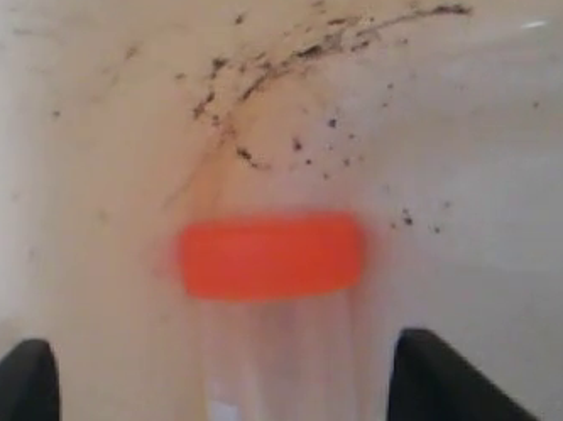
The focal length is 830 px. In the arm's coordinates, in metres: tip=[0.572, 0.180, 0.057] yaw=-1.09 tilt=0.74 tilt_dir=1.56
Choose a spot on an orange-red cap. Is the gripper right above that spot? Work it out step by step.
Orange-red cap: at (274, 259)
Spot straight below the gripper: (373, 335)
Offset right in the picture ~ -0.013 m
Offset up in the picture ~ 0.015 m
Picture right, in the arm's axes = (cos(yaw), sin(yaw)) = (cos(-1.09), sin(-1.09)) = (0.462, -0.887)
Picture up, in the arm's axes = (-sin(yaw), cos(yaw)) = (0.887, 0.462)
Move = offset right * picture right + offset up * picture up = -0.013 * (0.462, -0.887) + 0.015 * (0.887, 0.462) = (0.007, 0.018) m
New position = tip + move = (0.572, 0.180) + (0.007, 0.018) = (0.579, 0.198) m
Length of the move = sqrt(0.007**2 + 0.018**2) = 0.019 m
Lined up (within 0.02 m)? 0.019 < 0.02, so yes
